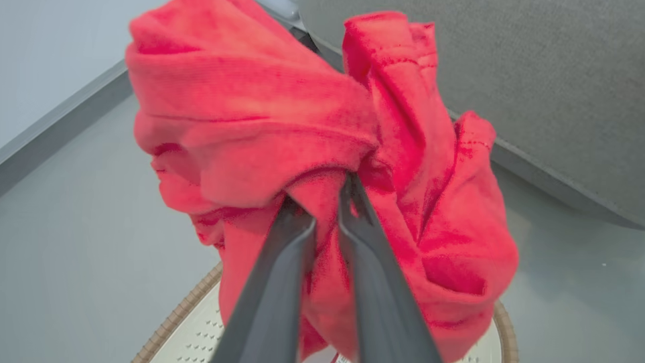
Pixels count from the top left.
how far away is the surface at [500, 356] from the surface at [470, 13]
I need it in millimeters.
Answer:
I get 289 millimeters.
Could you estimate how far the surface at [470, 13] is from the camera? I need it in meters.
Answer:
The depth is 0.288 meters.
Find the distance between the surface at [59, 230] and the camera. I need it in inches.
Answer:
18.6 inches or so.
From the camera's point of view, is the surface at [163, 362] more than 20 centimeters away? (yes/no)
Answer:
Yes
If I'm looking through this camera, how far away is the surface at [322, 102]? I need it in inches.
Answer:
Its depth is about 3.3 inches.
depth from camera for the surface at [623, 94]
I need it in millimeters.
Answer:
Close to 252 millimeters.
